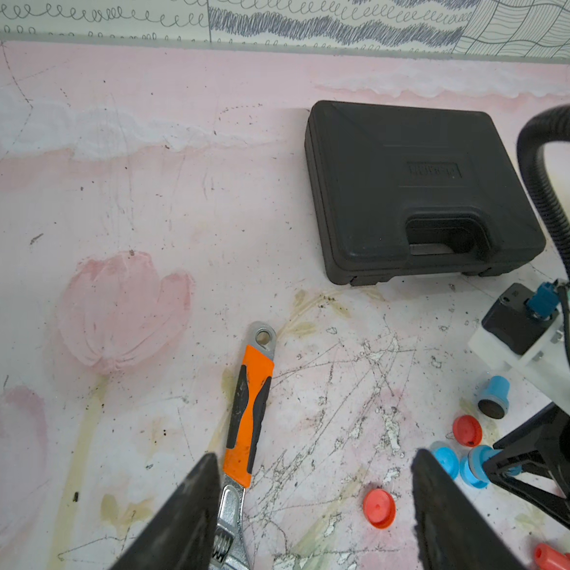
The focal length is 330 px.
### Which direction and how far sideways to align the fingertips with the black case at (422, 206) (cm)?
Right: 10.4 centimetres

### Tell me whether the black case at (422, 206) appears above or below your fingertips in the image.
Above

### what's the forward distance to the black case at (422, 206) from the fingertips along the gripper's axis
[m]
0.259 metres

